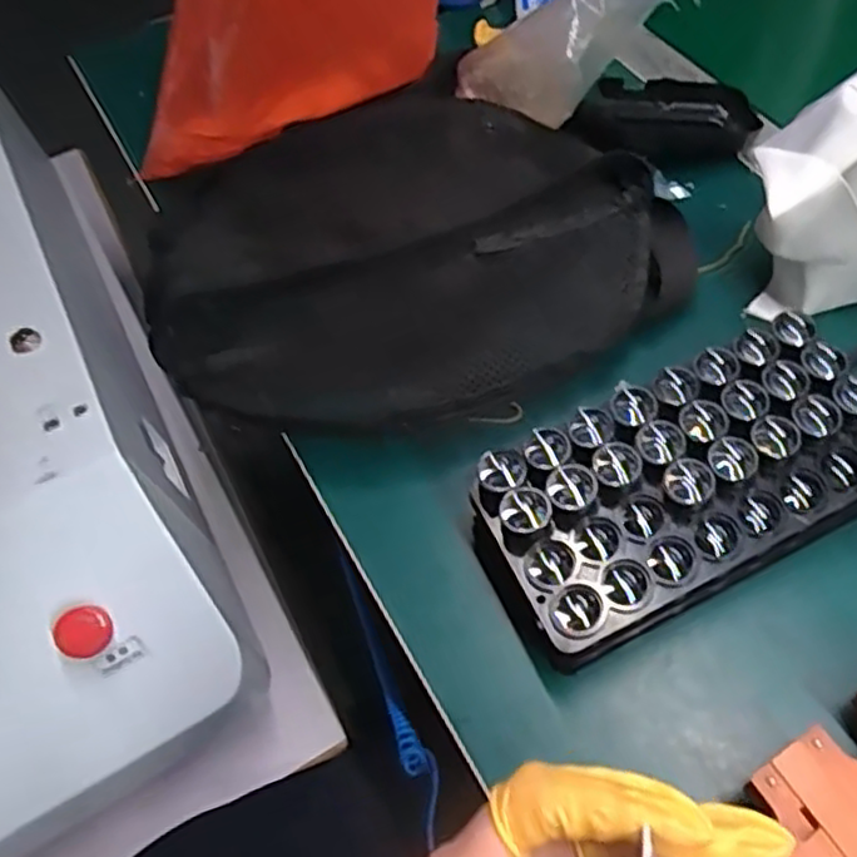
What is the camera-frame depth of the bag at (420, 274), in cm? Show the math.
Edges: (155, 347), (654, 173)
Real size across the view ≈ 31.2 cm
Size in pixels = sqrt((654 - 155)^2 + (347 - 173)^2) = 528 px
Focal length ≈ 800 px
Distance = focal length * real size / size in pixels = 800 * 31.2 / 528 = 47.3 cm
